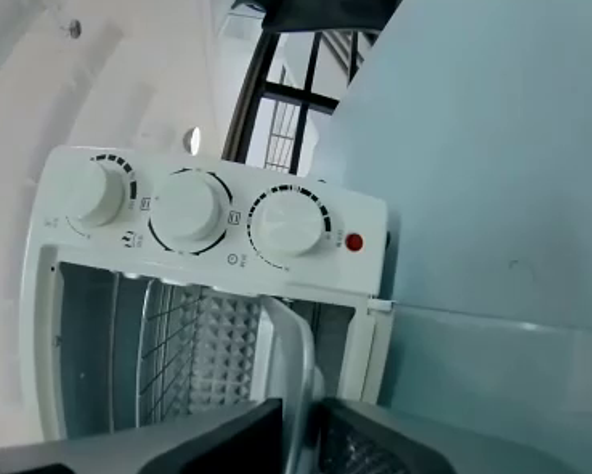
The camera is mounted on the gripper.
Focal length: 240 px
### Tell me: the surface at (478, 407) or the surface at (475, 185), which is nearer the camera?
Closer: the surface at (478, 407)

### Depth estimate for the red lamp located at (355, 243), please. Roughly is fine.
Approximately 16 cm.

### In three-dimensional space, how far apart are the red lamp located at (355, 243) and the surface at (233, 214)? Roughly is fine.
About 8 cm.

### How far into the scene is the surface at (103, 195), counting from the camera? Roughly is fine.
Roughly 12 cm from the viewpoint.

### how far between the surface at (119, 156) and the surface at (353, 290)
Roughly is fine.
Roughly 18 cm.

### What distance is the surface at (238, 167) from the camera at? Roughly is fine.
Looks like 15 cm.

